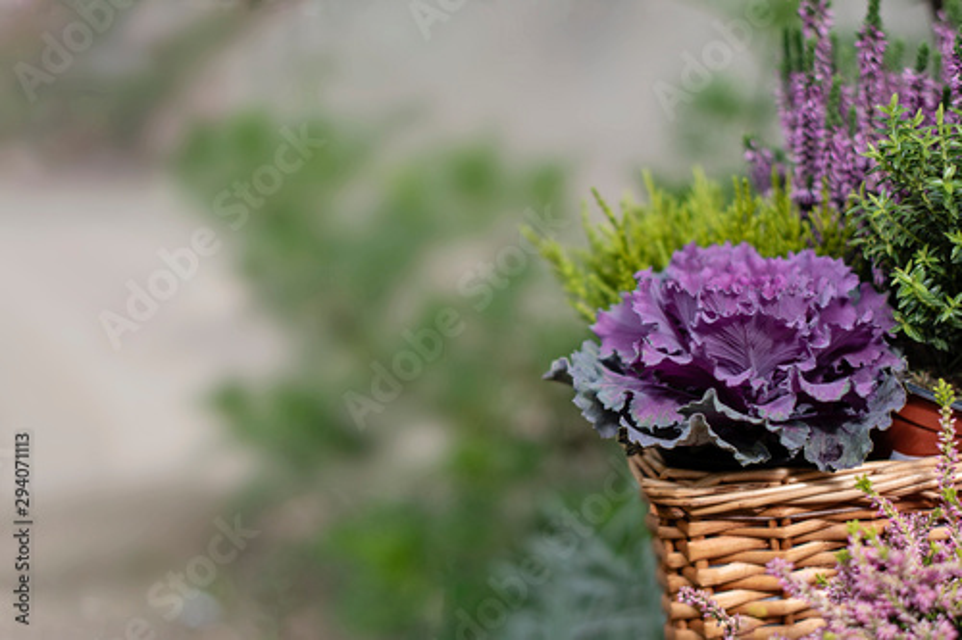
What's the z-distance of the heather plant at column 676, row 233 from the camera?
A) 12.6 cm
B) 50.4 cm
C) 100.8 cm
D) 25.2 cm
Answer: C
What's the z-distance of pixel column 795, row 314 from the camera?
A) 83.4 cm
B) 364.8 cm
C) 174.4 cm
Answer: A
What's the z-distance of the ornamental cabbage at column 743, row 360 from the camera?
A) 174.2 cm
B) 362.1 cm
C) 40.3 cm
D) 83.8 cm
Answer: D
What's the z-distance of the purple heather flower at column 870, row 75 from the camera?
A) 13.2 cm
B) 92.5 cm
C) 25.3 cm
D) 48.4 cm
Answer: B
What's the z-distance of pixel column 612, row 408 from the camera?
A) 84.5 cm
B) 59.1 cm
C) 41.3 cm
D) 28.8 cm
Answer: A
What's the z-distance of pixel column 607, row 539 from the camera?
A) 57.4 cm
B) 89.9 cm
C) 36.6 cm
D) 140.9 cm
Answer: D
